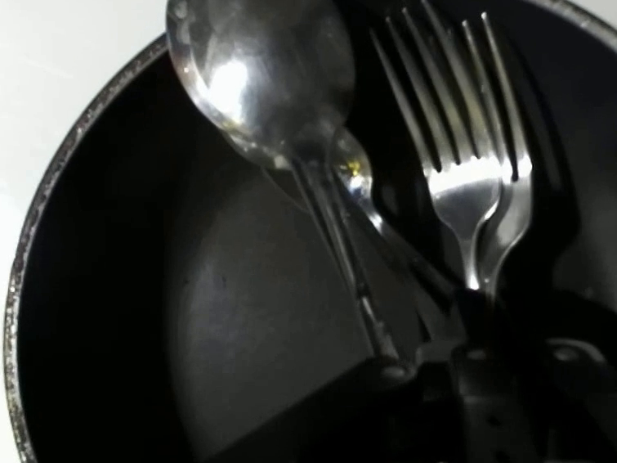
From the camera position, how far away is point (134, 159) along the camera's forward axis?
7.34 inches

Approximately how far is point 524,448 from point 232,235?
0.438 feet

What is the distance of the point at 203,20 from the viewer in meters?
0.159

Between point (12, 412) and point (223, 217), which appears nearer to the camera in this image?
point (12, 412)

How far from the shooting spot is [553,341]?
5.06 inches

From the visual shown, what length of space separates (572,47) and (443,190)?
0.052 meters

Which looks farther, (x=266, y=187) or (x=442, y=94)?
(x=266, y=187)

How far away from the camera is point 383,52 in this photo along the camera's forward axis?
175 mm

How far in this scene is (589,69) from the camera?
159 millimetres

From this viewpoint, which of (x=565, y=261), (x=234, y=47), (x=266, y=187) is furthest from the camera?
(x=266, y=187)

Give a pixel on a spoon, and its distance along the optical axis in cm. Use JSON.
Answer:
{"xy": [261, 51], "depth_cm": 15.8}

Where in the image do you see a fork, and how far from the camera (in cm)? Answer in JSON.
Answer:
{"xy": [465, 190], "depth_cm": 17.3}

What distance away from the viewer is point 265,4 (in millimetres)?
158

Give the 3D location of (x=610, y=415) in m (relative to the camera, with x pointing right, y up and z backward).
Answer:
(0.050, -0.030, -0.093)

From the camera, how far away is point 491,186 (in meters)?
0.170

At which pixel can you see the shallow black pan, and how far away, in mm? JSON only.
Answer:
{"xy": [248, 304], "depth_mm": 201}

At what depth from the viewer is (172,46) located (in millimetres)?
162

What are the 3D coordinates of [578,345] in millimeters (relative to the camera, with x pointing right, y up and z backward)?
(59, -25, -124)

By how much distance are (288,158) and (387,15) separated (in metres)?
0.050

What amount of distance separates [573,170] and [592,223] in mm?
18
